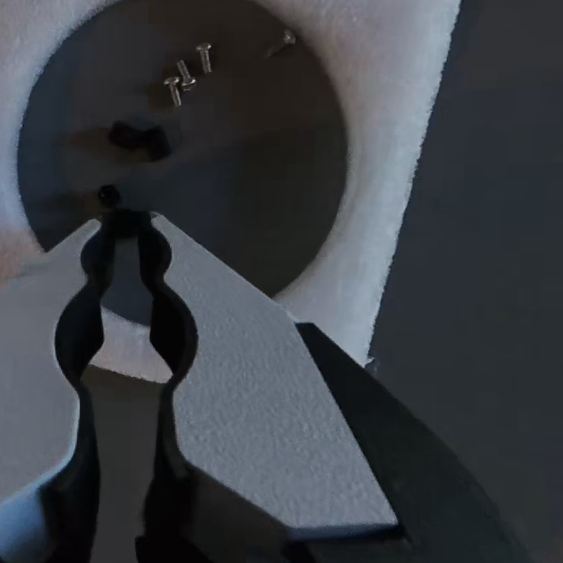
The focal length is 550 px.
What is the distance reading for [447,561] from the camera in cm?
6.9

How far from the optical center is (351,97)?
0.15 meters

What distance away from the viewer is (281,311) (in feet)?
0.34

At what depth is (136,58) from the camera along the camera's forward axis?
0.478 ft

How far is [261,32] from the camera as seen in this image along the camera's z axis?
0.15 m

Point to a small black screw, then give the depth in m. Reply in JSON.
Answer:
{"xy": [121, 214], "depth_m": 0.144}

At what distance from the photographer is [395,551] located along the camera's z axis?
0.225 feet

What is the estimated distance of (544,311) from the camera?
0.18 metres

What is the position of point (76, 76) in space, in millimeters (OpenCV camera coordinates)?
(-57, -57, 142)

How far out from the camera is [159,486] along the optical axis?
0.509 ft

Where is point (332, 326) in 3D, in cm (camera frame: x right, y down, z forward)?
(1.1, 1.1, 15.0)
